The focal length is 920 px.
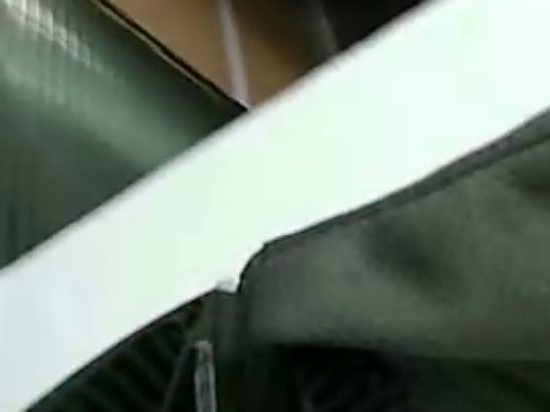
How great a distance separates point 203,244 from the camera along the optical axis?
547 mm

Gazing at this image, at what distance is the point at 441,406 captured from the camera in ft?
0.335

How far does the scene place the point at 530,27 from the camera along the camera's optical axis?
1.617 feet

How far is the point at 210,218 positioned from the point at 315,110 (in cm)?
9.0

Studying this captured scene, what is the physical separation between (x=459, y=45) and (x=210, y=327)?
1.379 ft

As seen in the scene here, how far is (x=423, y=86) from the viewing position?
51.4 cm

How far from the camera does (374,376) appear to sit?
0.109 meters

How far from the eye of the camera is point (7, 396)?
57.5 centimetres

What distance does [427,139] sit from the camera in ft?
1.628

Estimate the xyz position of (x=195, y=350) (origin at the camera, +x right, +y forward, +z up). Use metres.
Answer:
(-0.010, 0.117, -0.018)

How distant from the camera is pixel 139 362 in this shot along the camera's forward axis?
112 mm

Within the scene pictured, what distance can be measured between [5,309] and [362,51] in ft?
0.944

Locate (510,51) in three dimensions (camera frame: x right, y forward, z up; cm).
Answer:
(12.6, 49.3, 8.3)

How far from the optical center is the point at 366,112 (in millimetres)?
526

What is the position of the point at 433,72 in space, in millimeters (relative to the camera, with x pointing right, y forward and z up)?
(89, 514, 75)
